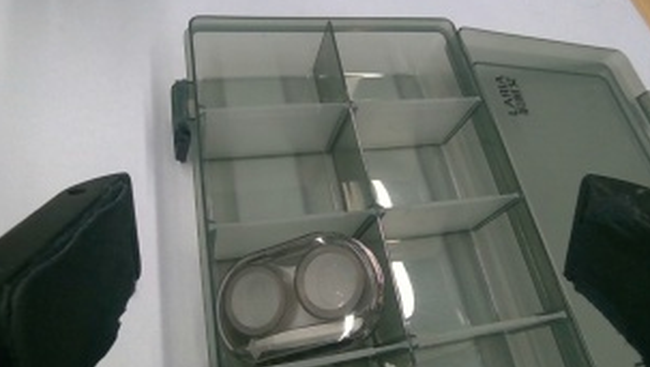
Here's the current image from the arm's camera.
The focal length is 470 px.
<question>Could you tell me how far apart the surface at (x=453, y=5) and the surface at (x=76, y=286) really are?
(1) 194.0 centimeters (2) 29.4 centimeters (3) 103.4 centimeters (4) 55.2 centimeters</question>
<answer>(2) 29.4 centimeters</answer>
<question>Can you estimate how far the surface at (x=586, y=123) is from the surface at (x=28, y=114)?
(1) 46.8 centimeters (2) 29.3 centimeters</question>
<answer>(2) 29.3 centimeters</answer>
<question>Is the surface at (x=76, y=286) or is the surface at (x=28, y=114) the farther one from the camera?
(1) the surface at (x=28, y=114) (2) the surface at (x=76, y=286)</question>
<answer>(1) the surface at (x=28, y=114)</answer>
